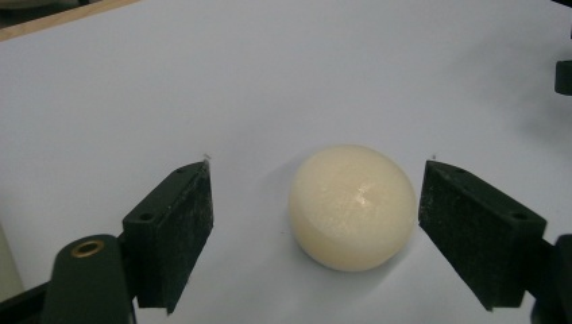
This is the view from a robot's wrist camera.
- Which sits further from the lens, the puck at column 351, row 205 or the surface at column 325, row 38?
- The surface at column 325, row 38.
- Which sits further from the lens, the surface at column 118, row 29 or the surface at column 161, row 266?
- The surface at column 118, row 29.
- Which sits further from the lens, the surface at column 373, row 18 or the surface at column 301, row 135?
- The surface at column 373, row 18.
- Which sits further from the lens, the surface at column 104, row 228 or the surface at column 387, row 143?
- The surface at column 387, row 143.
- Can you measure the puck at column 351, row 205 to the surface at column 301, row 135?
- 0.083 m.
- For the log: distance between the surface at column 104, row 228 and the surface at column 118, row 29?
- 0.217 m.
